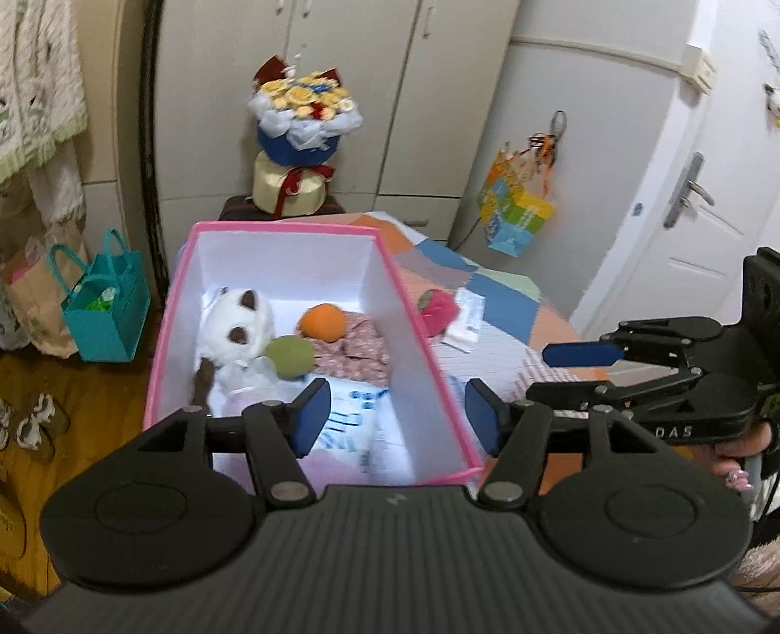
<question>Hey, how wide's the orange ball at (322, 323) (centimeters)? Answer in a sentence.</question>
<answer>The breadth of the orange ball at (322, 323) is about 4.7 centimeters.</answer>
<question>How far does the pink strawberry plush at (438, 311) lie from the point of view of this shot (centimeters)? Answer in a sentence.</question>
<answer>Looking through the camera, the pink strawberry plush at (438, 311) is about 44.0 centimeters away.</answer>
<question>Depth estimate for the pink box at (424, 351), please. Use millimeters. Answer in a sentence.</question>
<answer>The camera is separated from the pink box at (424, 351) by 284 millimeters.</answer>
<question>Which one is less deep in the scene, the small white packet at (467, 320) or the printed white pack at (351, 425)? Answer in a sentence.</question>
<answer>Between the small white packet at (467, 320) and the printed white pack at (351, 425), the one that comes first in depth is the printed white pack.</answer>
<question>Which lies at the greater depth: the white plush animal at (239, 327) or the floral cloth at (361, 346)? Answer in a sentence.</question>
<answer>Given the white plush animal at (239, 327) and the floral cloth at (361, 346), the farther one from the lens is the floral cloth.</answer>
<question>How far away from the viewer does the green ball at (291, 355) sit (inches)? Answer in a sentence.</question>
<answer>From the viewpoint of this photo, the green ball at (291, 355) is 12.8 inches away.</answer>
